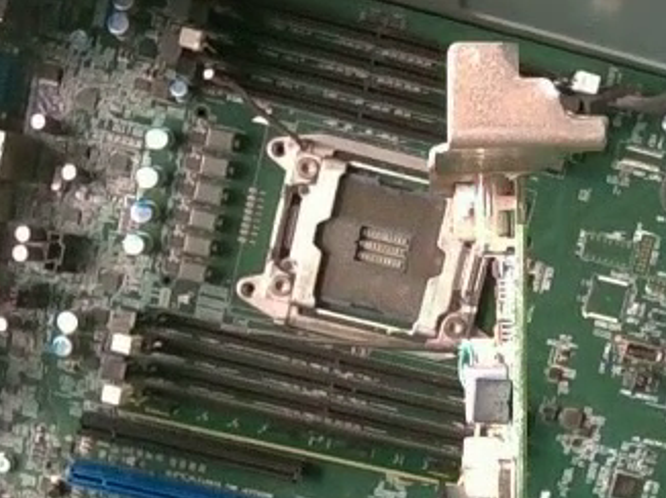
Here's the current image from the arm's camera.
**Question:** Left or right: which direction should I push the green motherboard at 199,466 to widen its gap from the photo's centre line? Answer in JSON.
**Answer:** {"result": "left"}

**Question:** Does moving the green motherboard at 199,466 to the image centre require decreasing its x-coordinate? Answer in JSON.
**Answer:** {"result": "no"}

